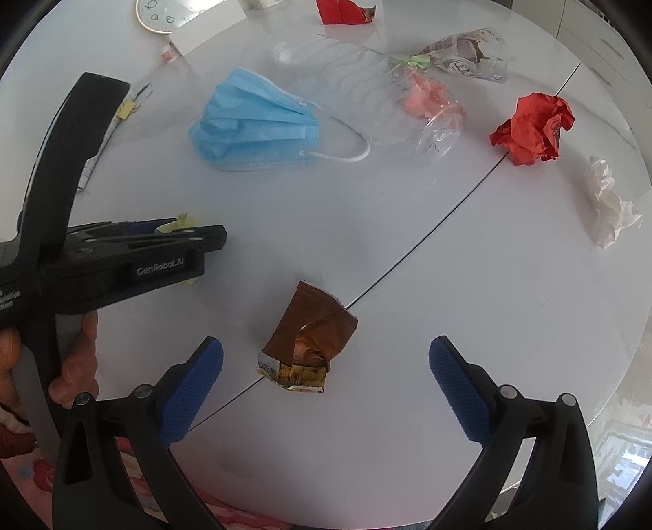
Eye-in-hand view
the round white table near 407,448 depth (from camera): 0.127 m
